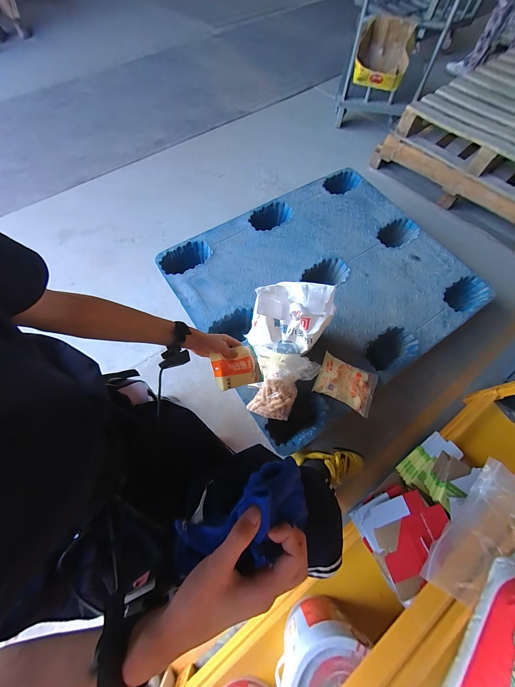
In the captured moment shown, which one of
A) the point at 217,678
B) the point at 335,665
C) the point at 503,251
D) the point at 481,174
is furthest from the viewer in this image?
the point at 503,251

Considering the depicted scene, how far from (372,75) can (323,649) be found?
104.19 inches

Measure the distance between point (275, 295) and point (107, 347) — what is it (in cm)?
100.2

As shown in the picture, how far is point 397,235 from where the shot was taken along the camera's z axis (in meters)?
1.33

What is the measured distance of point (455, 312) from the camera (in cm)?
108.2

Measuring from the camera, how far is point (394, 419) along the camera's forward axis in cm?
115.0

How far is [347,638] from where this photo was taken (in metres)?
0.56

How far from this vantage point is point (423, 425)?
3.752 feet

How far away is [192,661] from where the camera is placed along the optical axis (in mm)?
828

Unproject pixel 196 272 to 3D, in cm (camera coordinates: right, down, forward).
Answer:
(-27.6, -32.1, 110.3)

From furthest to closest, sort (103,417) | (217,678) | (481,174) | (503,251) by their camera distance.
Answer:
(503,251), (481,174), (217,678), (103,417)

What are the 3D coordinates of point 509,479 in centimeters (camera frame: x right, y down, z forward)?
(50.7, 27.3, 49.2)

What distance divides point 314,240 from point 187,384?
0.94 meters

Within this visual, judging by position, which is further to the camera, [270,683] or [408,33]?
[408,33]

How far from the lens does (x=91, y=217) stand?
5.729ft

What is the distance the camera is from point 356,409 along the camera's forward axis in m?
0.87

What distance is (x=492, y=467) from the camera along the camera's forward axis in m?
0.52

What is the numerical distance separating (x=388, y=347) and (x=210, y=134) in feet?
7.58

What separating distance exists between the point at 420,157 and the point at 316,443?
187.8 centimetres

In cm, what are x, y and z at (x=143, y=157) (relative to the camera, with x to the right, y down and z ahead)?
(-87.9, -142.8, 188.0)

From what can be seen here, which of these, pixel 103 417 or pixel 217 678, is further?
pixel 217 678

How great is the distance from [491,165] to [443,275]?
78.5 cm

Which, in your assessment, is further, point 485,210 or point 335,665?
point 485,210
